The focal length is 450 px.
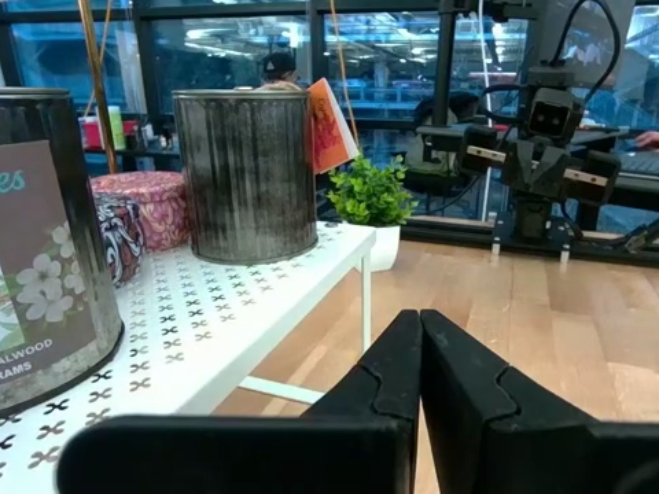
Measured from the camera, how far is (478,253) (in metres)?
0.728

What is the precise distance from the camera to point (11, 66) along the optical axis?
3.681 meters

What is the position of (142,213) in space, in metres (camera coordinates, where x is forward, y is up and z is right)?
(0.260, 0.019, -0.104)

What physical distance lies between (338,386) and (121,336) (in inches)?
5.66

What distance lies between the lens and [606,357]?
0.426 metres

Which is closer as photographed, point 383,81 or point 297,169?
point 297,169

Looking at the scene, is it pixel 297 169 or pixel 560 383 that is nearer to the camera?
pixel 297 169

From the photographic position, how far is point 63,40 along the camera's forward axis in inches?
137.43

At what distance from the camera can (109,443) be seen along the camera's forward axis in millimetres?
37

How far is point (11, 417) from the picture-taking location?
0.140 m

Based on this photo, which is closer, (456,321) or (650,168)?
(456,321)

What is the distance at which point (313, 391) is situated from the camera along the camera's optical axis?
397 millimetres

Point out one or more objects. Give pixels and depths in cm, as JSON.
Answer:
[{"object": "pink patterned candle", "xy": [168, 217], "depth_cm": 27.3}]

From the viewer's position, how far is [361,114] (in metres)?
3.441

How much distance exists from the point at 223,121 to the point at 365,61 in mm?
3399

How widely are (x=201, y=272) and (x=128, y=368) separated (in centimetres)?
9.2

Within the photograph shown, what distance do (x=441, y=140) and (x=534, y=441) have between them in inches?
55.11

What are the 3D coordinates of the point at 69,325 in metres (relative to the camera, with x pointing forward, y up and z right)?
(0.149, -0.025, -0.082)
